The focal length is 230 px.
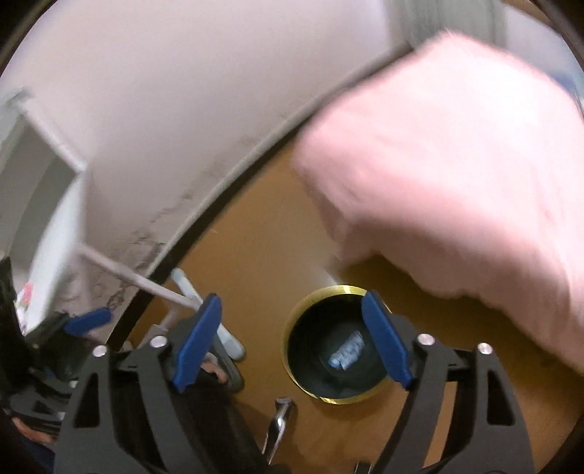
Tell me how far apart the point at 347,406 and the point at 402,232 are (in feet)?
1.72

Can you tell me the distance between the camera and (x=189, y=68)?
0.58 metres

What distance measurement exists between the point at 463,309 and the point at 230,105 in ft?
3.74

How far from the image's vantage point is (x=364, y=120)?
41.8cm

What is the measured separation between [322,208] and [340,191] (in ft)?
0.37

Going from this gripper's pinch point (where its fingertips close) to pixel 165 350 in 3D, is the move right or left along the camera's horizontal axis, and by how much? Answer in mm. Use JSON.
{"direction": "left", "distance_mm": 43}

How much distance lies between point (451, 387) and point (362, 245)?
524 mm

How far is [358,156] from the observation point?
0.38m

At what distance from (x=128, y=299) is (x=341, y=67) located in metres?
1.78

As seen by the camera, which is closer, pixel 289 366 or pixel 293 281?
pixel 289 366

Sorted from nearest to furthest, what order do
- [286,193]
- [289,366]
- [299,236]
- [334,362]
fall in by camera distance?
[289,366] < [334,362] < [299,236] < [286,193]

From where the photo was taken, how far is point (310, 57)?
91.1cm

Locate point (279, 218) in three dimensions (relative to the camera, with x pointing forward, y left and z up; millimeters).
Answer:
(910, 52, 86)

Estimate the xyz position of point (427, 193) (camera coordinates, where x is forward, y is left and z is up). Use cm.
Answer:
(29.5, -20.7, 7.0)

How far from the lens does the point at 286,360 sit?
1.307ft

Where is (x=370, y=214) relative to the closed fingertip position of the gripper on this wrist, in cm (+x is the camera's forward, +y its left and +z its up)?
(22.7, -12.9, 7.8)

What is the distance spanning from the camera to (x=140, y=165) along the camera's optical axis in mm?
652

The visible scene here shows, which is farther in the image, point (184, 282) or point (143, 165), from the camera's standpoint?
point (184, 282)

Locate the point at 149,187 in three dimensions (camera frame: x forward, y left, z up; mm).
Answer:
(724, 548, 201)

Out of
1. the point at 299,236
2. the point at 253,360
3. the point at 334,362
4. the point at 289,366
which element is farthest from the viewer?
the point at 299,236

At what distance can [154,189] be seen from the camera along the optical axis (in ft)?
2.44

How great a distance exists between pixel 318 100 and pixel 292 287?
104.7 cm

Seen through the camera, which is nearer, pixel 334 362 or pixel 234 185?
pixel 334 362

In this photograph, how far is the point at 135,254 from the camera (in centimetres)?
79.2

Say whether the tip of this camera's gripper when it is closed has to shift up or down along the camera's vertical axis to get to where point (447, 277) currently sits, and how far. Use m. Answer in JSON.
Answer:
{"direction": "down", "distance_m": 0.034}

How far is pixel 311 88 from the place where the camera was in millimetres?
1043

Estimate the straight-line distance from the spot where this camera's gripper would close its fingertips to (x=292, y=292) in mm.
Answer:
625
